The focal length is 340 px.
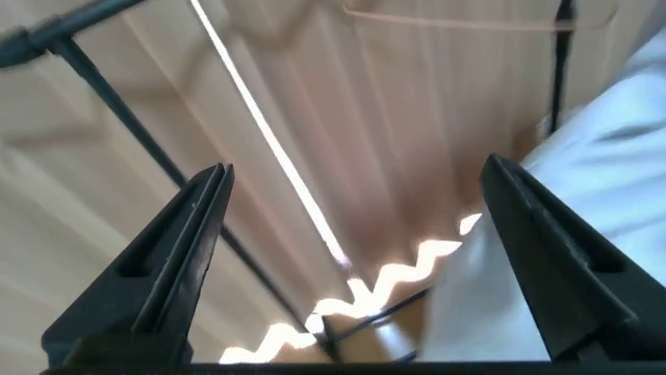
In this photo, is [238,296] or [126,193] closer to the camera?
[126,193]

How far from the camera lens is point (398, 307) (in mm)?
1154

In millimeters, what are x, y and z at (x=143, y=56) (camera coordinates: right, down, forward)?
(-322, -234, 600)

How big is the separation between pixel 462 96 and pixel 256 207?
0.60 metres

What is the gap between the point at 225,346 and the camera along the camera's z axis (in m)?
1.17

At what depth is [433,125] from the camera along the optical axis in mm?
878

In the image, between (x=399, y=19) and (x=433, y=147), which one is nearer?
(x=399, y=19)

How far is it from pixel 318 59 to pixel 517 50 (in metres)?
0.51

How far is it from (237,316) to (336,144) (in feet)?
2.11

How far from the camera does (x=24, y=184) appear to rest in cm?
64.0

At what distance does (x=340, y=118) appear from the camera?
771 mm

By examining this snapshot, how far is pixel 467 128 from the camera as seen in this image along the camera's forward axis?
92.1 centimetres

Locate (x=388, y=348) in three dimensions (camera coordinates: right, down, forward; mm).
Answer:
(200, 505, 1073)

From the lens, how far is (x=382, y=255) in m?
1.12

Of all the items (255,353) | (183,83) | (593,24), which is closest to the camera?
(183,83)

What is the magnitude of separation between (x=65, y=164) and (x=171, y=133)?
19.0 cm

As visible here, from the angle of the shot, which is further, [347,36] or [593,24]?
[593,24]

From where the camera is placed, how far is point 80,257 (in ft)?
2.60

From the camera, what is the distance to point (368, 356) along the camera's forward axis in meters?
1.07

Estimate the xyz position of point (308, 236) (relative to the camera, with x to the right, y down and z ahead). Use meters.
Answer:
(-0.048, 0.133, 0.947)

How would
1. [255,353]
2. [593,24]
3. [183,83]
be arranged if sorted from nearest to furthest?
1. [183,83]
2. [593,24]
3. [255,353]

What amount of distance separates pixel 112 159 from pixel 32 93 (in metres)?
0.17

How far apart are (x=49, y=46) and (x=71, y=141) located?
0.969ft
